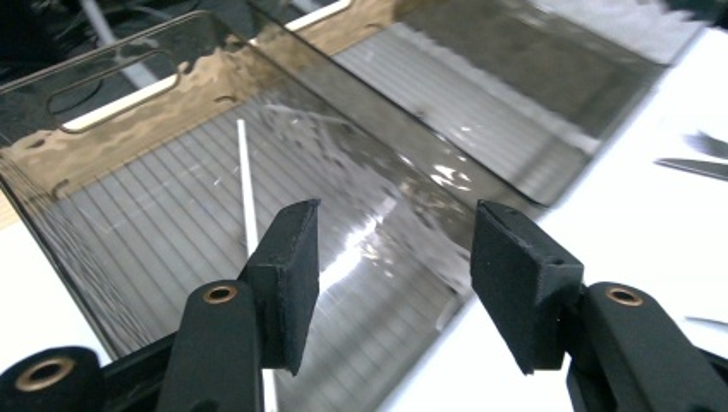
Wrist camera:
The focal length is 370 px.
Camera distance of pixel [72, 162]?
Approximately 25.2 cm.

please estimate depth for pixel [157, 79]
The camera is 26.4 cm from pixel [157, 79].

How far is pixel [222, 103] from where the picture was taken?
I'd say 30.9 cm.

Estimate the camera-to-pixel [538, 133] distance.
32.2 cm.

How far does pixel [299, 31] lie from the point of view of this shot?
The depth is 33.1 cm.

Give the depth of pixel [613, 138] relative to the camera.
I'd estimate 32.7 cm.

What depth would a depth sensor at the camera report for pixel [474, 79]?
The camera is 35.3 cm from pixel [474, 79].

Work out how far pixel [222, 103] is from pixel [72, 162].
They're about 11.3 cm apart.

